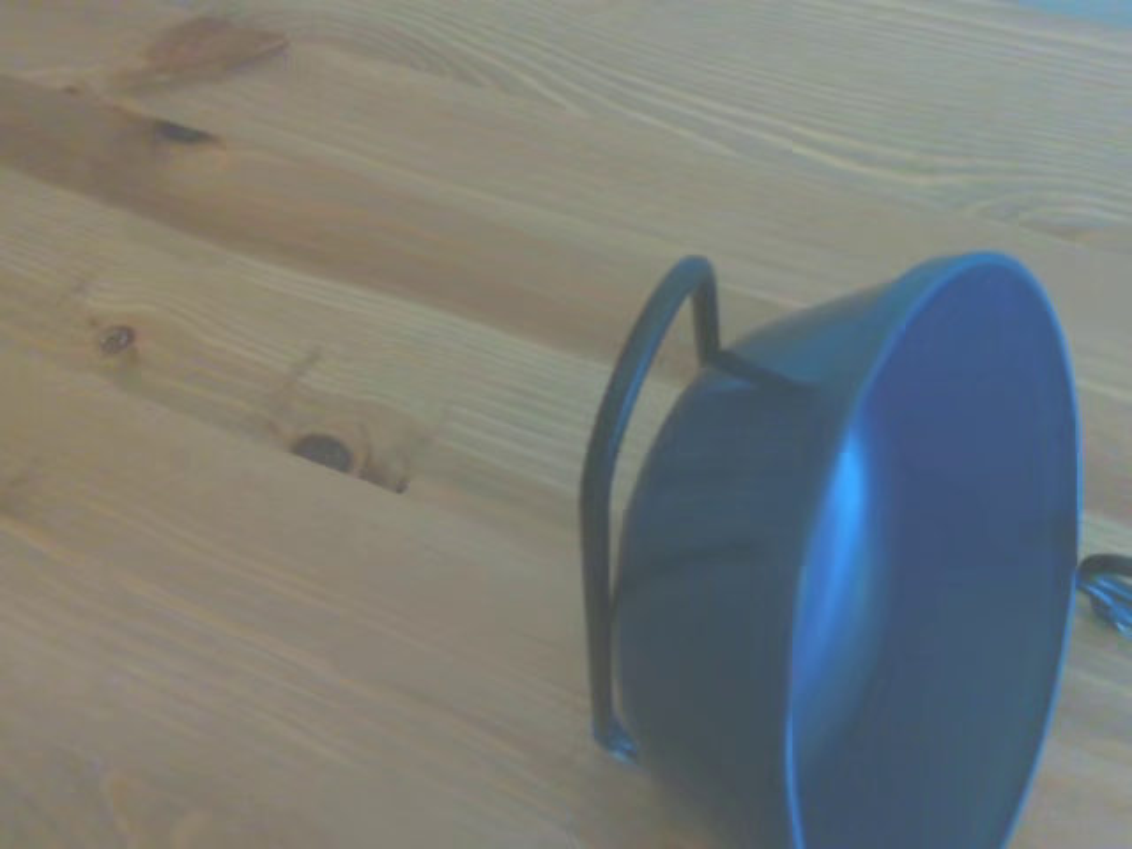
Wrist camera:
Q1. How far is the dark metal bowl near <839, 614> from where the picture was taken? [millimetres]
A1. The camera is 259 mm from the dark metal bowl near <839, 614>.

